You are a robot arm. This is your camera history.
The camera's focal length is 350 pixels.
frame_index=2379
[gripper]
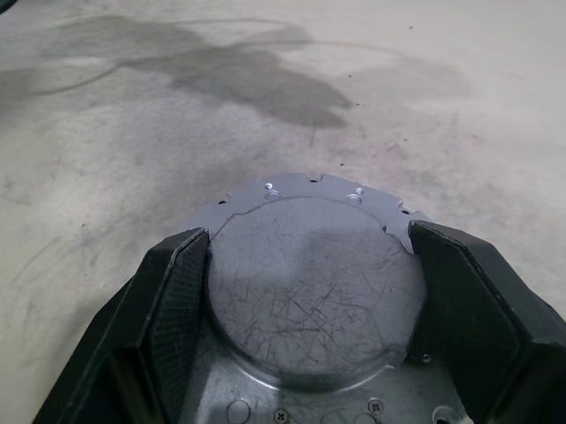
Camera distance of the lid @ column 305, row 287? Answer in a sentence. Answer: I'd say 3.6 inches.
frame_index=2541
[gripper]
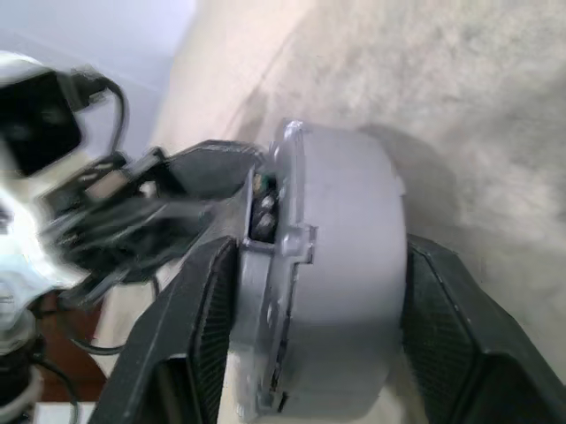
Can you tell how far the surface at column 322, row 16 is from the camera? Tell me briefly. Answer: Roughly 7.4 inches from the viewpoint.
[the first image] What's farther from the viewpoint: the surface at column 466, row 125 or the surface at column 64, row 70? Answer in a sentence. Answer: That's the surface at column 64, row 70.
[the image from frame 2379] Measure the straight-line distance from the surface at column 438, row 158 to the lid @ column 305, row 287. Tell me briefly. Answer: roughly 4.9 inches
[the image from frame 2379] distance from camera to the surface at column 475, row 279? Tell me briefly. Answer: Roughly 2.8 inches from the viewpoint.
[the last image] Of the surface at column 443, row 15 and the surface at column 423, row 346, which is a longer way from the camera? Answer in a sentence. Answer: The surface at column 443, row 15 lies farther out.
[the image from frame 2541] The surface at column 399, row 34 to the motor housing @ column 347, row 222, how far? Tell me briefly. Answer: approx 3.6 inches
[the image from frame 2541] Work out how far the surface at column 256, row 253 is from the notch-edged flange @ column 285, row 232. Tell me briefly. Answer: 0.4 inches
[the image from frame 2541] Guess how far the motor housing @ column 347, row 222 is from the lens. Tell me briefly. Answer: 3.2 inches, roughly.
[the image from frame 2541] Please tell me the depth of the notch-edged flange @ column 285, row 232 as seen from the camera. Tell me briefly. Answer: 3.2 inches.
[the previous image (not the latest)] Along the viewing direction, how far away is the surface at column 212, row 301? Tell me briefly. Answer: Estimated at 3.5 inches.
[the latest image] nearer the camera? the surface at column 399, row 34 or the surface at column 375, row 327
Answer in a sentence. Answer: The nearer one is the surface at column 375, row 327.
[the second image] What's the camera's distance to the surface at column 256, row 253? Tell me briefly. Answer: Depth: 3.4 inches.
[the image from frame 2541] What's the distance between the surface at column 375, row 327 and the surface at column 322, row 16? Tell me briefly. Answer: approx 6.8 inches
